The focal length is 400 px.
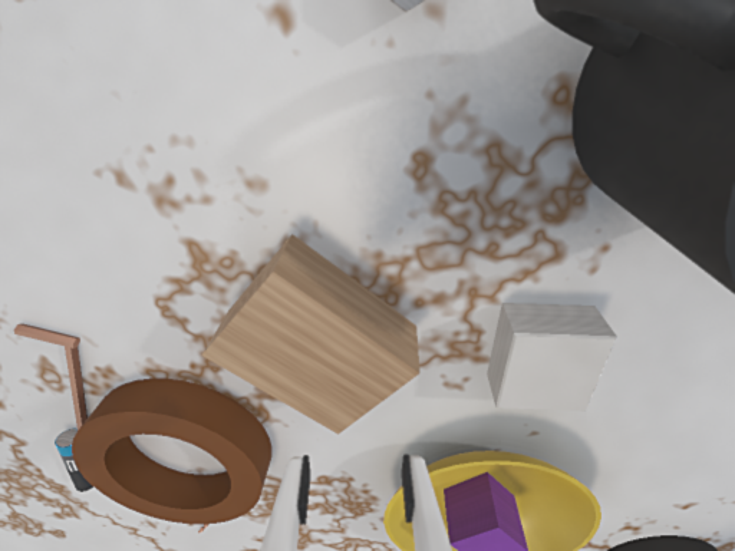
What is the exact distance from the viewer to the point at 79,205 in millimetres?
176

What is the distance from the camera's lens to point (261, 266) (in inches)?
7.36

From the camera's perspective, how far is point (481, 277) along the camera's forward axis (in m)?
0.183

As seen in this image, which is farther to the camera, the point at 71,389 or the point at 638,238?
the point at 71,389

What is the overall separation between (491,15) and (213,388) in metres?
0.225

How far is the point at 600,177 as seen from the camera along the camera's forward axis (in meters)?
0.138

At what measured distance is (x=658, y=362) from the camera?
0.667ft

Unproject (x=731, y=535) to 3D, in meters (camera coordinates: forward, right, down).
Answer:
(0.281, 0.257, 0.184)

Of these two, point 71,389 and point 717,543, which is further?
point 717,543

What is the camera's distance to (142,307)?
204mm

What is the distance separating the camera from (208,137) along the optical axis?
0.515ft

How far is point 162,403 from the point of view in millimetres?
216

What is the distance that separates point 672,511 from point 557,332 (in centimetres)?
21.1

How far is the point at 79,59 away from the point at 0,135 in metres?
0.052

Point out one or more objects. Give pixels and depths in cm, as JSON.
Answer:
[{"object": "block", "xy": [316, 339], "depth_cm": 16.5}, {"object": "cube", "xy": [483, 517], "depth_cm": 23.4}, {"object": "hex key", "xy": [71, 359], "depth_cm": 21.9}, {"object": "bowl", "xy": [533, 491], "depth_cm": 26.1}, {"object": "battery", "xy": [65, 452], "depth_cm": 25.2}]

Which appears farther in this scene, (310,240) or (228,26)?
(310,240)

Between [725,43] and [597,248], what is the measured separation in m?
0.110

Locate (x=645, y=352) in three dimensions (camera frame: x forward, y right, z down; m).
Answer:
(0.200, 0.140, 0.039)
